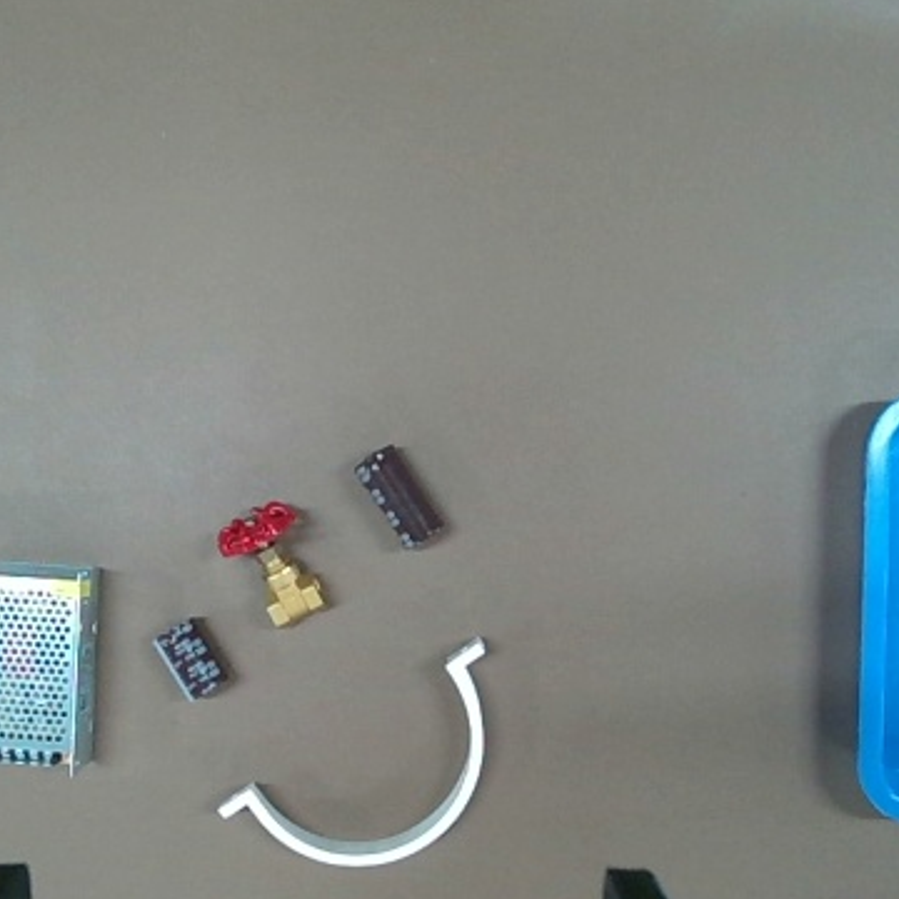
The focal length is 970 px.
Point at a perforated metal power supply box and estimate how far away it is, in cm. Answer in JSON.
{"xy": [11, 625], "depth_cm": 60.0}
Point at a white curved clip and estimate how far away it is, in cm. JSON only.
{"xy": [355, 855], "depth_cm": 61.6}
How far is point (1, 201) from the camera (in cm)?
62.2
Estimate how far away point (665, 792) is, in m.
0.624
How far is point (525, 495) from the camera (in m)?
0.617
